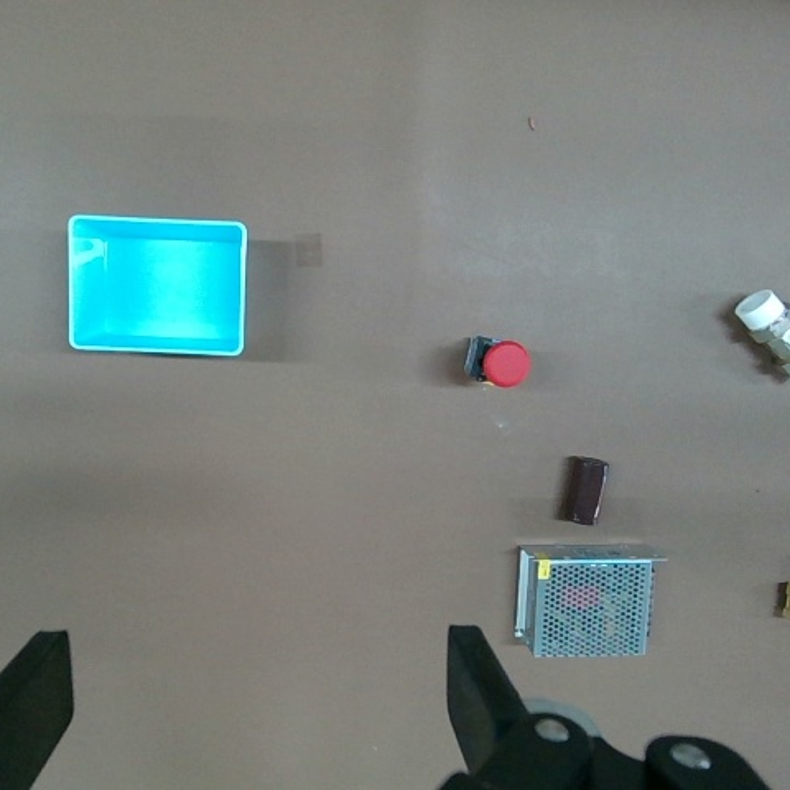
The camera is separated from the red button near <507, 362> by 20.7 in.
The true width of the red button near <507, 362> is 1.5 in.
